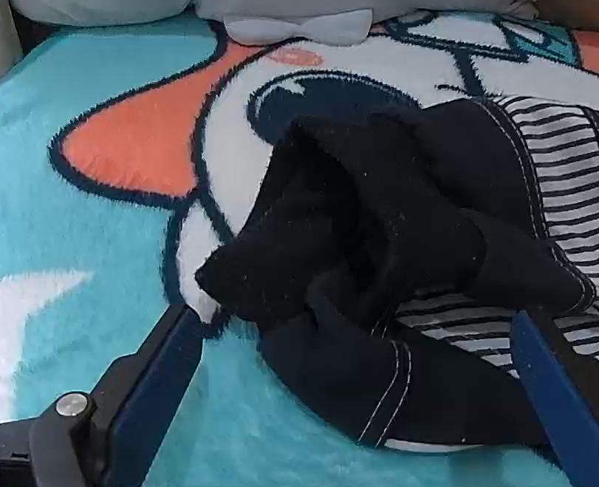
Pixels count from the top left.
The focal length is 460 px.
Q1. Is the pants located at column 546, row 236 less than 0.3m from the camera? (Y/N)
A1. Y

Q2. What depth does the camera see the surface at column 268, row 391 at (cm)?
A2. Roughly 15.0cm

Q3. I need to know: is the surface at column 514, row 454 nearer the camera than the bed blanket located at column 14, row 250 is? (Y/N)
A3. Y

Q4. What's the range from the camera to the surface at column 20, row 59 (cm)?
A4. Roughly 33.5cm

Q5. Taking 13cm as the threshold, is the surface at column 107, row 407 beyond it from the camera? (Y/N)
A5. N

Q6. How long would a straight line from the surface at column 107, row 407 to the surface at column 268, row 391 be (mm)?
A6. Roughly 79mm

